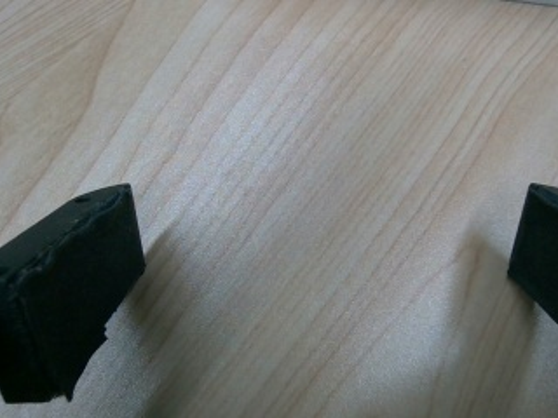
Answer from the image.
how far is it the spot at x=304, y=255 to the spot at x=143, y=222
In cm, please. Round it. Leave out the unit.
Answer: 4
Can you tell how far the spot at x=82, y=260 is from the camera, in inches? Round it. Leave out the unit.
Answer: 3
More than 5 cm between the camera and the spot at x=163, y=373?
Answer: yes
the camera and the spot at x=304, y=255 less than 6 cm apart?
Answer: no
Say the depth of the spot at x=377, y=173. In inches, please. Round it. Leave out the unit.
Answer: 4
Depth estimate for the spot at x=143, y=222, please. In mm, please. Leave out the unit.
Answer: 103
